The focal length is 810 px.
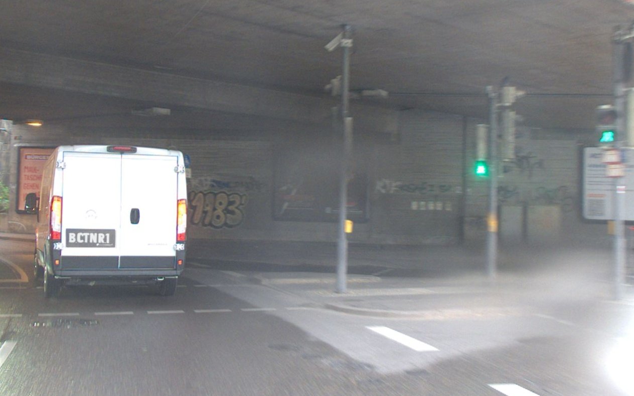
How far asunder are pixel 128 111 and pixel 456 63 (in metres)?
13.6

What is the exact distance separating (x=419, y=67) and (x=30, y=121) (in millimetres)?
18550

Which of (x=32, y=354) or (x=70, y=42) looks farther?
(x=70, y=42)

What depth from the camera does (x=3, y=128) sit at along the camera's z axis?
36724 millimetres

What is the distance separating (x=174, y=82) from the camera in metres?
24.3

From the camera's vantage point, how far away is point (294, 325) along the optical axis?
947cm

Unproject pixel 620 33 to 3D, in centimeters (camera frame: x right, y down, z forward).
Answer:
(458, -238, 1257)

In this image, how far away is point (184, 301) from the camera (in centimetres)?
1182

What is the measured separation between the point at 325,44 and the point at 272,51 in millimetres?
1268

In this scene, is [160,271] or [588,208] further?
[588,208]

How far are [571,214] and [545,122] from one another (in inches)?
145

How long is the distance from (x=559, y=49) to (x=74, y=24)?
29.1ft

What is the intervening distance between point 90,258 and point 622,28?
29.3ft

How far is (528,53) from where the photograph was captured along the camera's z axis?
15.8m

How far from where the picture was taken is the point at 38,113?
2844 centimetres

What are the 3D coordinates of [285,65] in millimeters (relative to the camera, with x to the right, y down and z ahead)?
(-708, -2825, 18110)

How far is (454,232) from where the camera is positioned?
3128cm

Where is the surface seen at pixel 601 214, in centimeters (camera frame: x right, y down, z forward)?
(1035, 59, 3042)

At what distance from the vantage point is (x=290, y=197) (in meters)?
32.3

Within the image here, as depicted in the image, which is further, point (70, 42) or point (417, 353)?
point (70, 42)

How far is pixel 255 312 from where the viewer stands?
10660mm

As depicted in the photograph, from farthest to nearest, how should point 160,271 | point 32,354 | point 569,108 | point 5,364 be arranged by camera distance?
point 569,108 > point 160,271 > point 32,354 > point 5,364

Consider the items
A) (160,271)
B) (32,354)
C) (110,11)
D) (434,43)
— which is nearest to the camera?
(32,354)
